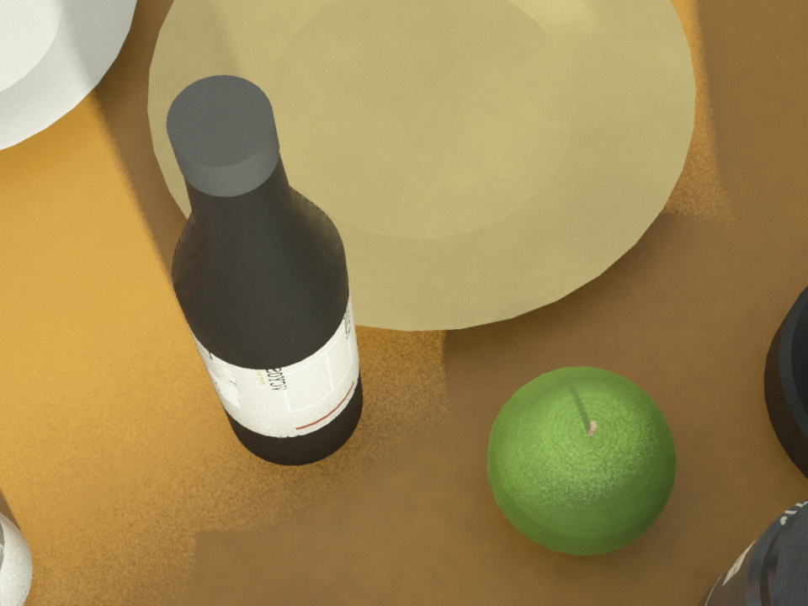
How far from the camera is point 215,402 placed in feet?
1.895

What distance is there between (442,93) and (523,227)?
0.083m

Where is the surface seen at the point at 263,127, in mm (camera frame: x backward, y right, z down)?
(-365, -39, -49)

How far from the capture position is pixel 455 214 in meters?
0.609

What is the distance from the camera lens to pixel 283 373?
18.31 inches

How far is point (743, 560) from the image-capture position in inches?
17.85

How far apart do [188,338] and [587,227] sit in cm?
18.7

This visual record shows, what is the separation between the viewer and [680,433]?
568 mm

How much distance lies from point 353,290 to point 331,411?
7.5cm

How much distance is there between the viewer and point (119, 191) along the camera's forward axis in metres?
0.621

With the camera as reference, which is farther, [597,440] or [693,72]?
[693,72]

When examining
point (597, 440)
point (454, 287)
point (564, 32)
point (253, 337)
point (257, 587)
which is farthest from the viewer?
point (564, 32)

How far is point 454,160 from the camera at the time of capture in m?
0.621

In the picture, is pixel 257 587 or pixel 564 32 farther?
pixel 564 32

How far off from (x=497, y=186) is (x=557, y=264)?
0.182ft

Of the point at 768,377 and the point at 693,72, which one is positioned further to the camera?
the point at 693,72

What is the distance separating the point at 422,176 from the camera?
0.618m

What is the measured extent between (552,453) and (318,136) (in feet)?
0.698

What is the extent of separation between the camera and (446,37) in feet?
2.130

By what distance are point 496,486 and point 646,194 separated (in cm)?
16.1

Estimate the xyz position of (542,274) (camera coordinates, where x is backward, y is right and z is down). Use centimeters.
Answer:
(-58.0, 6.1, -1.2)

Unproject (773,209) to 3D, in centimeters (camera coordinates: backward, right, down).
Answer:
(-61.2, 17.2, -4.3)

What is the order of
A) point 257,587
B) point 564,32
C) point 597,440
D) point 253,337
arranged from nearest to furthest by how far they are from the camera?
1. point 253,337
2. point 597,440
3. point 257,587
4. point 564,32
